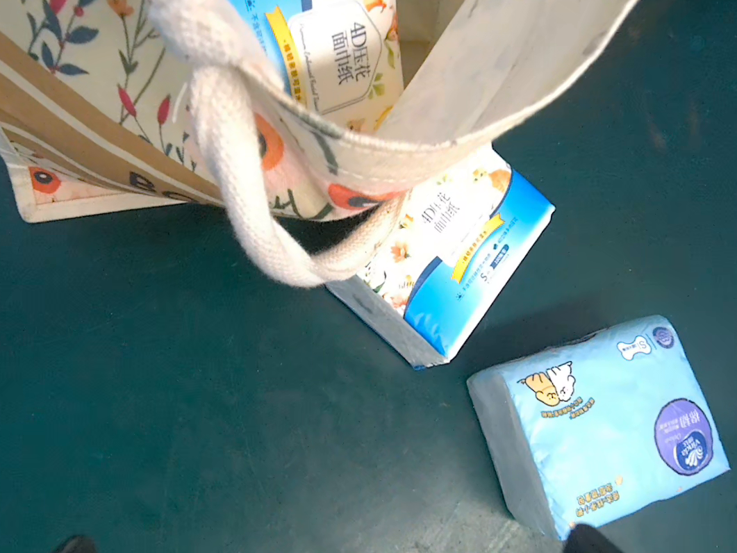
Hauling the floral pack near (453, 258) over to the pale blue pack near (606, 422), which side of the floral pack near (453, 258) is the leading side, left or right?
Right
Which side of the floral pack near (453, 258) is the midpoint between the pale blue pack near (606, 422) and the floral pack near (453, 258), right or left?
Right
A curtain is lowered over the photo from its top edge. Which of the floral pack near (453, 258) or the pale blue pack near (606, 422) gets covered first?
The floral pack
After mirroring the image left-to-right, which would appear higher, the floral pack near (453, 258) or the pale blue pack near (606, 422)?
The floral pack
